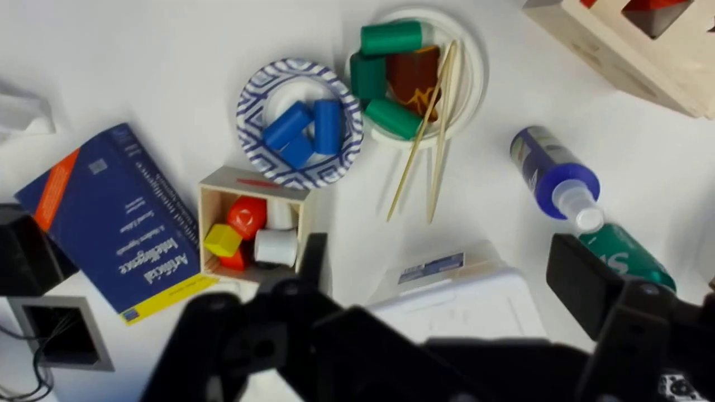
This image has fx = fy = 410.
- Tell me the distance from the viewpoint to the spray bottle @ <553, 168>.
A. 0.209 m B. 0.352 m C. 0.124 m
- B
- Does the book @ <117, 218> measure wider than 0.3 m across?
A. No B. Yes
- A
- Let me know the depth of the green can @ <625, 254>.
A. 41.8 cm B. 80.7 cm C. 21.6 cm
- A
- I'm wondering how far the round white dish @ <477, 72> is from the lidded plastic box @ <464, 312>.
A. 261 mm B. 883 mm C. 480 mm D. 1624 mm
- A
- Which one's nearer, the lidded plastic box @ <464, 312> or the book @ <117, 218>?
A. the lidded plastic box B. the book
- A
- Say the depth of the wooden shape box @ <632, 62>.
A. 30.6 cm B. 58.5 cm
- A
